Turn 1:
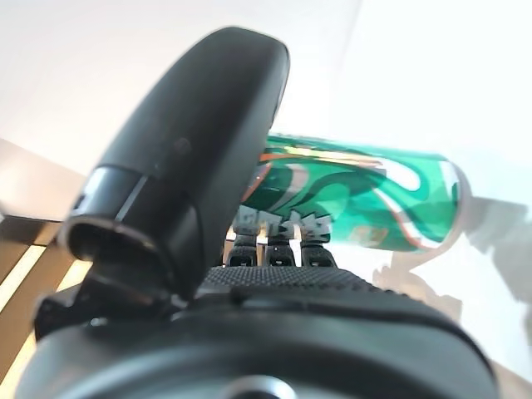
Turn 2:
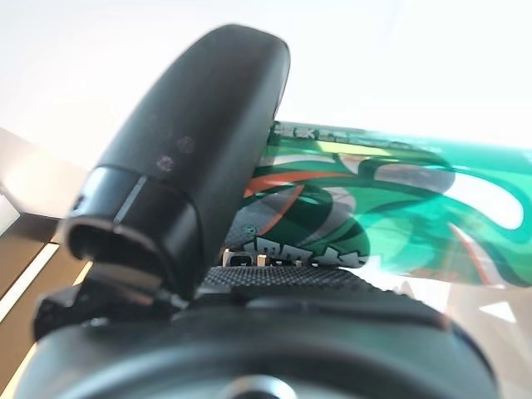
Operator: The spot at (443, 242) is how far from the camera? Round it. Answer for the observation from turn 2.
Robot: 0.09 m from the camera.
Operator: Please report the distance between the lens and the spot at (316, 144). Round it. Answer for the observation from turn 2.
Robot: I'd estimate 0.09 m.
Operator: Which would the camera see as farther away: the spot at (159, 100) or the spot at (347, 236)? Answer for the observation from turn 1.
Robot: The spot at (347, 236) is the farther one.
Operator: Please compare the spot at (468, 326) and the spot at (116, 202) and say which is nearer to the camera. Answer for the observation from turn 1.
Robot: Should be the spot at (116, 202).
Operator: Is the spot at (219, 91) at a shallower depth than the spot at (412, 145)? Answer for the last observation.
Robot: Yes.
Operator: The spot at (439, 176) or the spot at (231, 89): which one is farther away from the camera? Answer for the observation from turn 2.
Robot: The spot at (439, 176), I'd say.
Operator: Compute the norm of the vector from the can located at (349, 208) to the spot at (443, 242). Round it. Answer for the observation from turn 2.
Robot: Best guess: 0.04 m.
